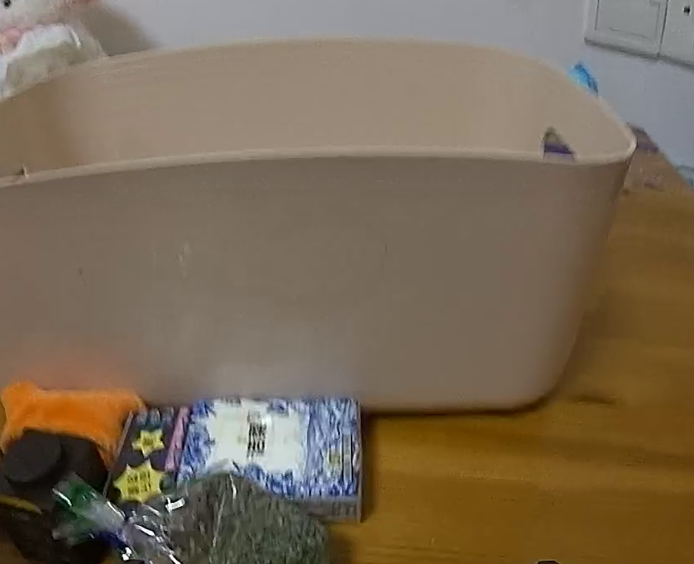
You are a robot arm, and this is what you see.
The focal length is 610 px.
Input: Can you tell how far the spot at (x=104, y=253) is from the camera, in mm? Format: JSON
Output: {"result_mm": 197}
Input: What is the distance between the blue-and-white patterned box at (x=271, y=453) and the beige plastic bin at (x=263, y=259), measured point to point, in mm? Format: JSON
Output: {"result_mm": 68}
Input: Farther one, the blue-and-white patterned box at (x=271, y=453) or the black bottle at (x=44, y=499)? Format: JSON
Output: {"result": "blue-and-white patterned box"}
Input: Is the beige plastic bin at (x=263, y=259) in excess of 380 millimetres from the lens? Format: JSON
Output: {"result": false}
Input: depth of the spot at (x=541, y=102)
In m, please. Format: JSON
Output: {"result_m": 0.315}
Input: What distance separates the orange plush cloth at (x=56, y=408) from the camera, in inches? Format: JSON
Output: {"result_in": 8.7}
